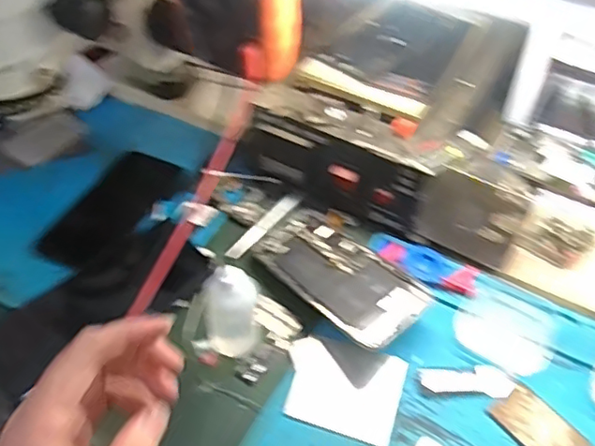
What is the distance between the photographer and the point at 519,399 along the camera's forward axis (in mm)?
409

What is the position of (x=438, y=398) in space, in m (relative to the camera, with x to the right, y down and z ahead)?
(0.098, 0.122, 0.408)

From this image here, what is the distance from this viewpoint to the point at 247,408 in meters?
0.404

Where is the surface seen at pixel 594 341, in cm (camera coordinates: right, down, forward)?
(21.8, 8.7, 43.1)

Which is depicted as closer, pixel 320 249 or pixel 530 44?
pixel 320 249

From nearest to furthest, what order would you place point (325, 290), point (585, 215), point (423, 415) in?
point (423, 415) → point (325, 290) → point (585, 215)

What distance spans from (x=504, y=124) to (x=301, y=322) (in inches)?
12.15

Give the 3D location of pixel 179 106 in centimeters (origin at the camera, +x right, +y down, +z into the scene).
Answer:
(-12.4, -12.2, 61.5)

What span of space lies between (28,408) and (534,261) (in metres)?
0.394

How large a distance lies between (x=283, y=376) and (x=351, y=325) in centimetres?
6.1

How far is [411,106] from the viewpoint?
47.0cm

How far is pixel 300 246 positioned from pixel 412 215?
0.100 metres

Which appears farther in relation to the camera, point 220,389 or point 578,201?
point 578,201

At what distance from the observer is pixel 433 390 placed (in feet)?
1.341

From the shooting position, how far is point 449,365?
1.391 feet

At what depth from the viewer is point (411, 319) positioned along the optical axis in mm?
419

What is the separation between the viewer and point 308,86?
0.496m

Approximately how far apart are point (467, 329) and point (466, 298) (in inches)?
0.99

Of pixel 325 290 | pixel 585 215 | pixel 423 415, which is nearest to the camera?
pixel 423 415

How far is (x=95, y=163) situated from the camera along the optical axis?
564mm

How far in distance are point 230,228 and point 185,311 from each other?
93 millimetres

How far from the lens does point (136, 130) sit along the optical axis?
60.1 cm

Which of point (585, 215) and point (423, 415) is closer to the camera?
point (423, 415)
